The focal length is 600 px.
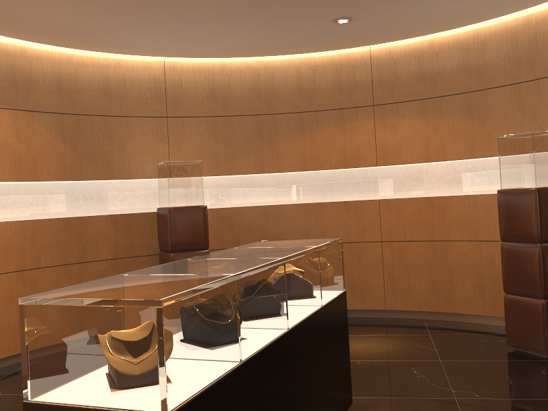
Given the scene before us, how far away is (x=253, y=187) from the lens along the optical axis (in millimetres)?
7547

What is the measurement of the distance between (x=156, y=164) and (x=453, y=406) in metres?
4.39

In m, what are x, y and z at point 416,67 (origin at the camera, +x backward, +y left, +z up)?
(-7.08, -1.68, 1.63)

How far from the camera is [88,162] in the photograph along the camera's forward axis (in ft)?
22.1

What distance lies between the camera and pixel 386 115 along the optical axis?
7.27 meters

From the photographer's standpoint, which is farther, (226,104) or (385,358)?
(226,104)

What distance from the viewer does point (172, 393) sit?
1.99 metres

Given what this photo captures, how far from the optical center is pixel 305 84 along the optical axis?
24.7 ft

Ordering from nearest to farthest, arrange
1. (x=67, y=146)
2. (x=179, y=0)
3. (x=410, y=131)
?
(x=179, y=0) < (x=67, y=146) < (x=410, y=131)

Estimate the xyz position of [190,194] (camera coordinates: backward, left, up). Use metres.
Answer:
(-6.53, 0.91, 0.12)

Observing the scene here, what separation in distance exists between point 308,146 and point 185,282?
534 cm

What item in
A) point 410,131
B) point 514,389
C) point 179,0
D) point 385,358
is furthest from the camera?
point 410,131

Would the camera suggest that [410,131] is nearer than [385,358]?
No

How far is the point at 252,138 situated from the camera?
7534 millimetres

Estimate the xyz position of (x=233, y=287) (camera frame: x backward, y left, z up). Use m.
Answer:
(-2.49, 0.17, -0.34)

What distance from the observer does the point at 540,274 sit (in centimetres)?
532

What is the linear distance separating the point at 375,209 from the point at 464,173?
114cm

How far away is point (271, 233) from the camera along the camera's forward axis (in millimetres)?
7562

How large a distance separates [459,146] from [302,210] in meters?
2.03

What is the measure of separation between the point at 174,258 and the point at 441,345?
9.37 feet

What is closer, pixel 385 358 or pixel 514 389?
pixel 514 389

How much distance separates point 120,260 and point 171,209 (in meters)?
1.06

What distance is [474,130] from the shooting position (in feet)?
22.0
